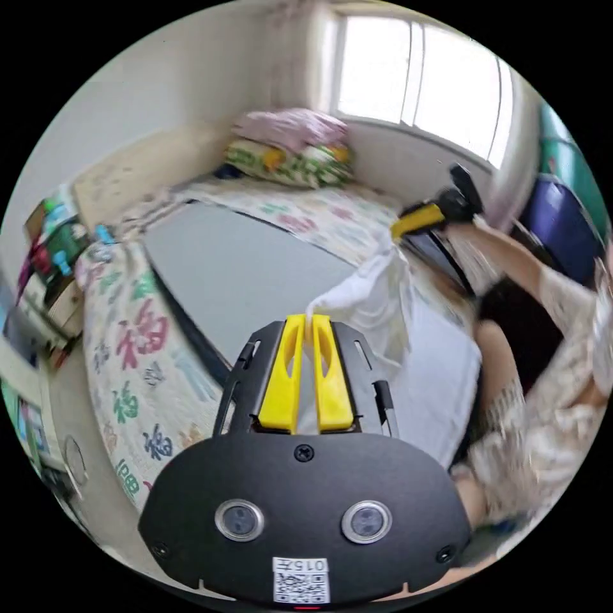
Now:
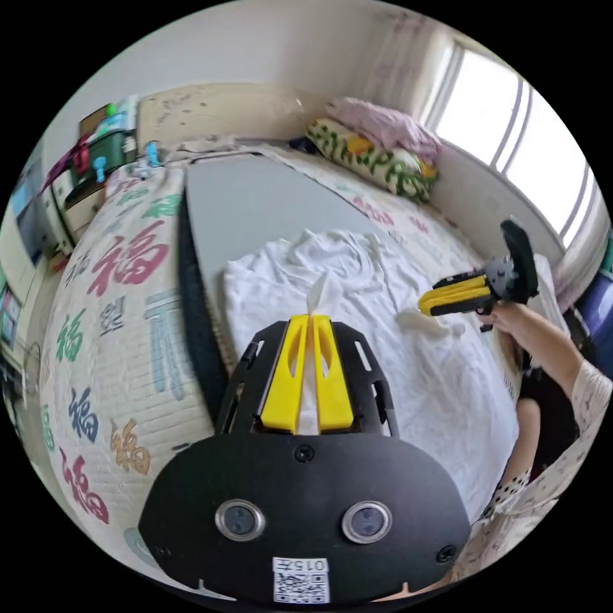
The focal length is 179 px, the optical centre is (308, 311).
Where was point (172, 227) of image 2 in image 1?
[161, 301]
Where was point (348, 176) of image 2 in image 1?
[272, 191]
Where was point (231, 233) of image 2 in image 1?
[205, 291]
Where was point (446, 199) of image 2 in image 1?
[367, 171]
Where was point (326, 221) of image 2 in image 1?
[263, 255]
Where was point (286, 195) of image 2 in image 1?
[228, 242]
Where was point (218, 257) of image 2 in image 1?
[205, 312]
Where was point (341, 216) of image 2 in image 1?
[272, 244]
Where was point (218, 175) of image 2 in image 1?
[170, 241]
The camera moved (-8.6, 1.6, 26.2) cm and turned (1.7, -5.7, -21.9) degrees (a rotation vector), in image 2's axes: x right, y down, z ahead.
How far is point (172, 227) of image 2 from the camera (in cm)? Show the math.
Same point in image 1: (161, 301)
Lens distortion: too large to triangulate
Estimated depth: about 45.4 cm
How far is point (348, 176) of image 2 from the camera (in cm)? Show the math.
Same point in image 1: (272, 191)
Lens distortion: too large to triangulate
Estimated depth: about 112.7 cm
